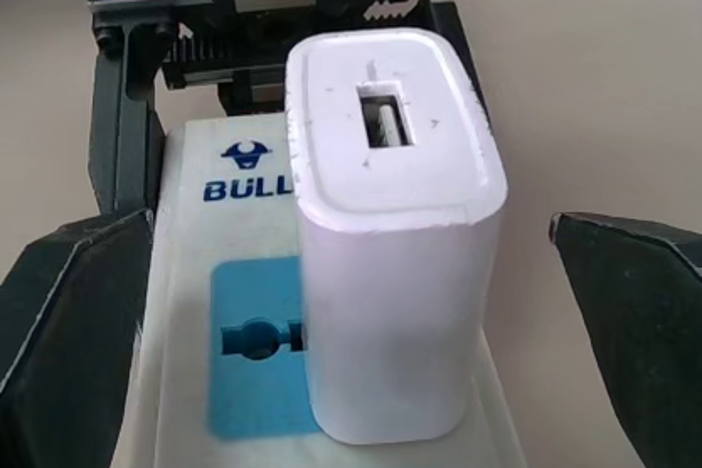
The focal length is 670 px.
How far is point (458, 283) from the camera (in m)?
0.077
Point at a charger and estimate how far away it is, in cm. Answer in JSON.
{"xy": [388, 249], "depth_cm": 7.2}
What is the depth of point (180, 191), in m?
0.136
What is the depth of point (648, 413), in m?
0.081
